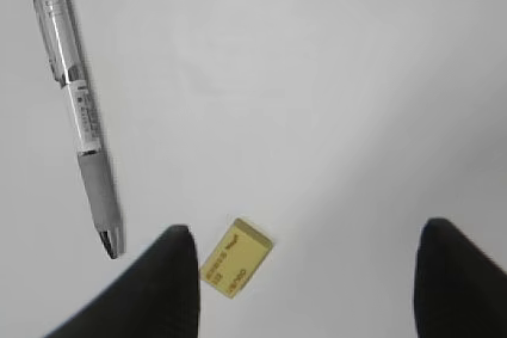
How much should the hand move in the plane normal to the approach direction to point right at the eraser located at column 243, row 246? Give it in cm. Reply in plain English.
It's 2.8 centimeters left and 8.6 centimeters down in the gripper's frame.

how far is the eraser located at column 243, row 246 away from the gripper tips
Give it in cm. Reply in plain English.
The gap is 16.2 centimeters.

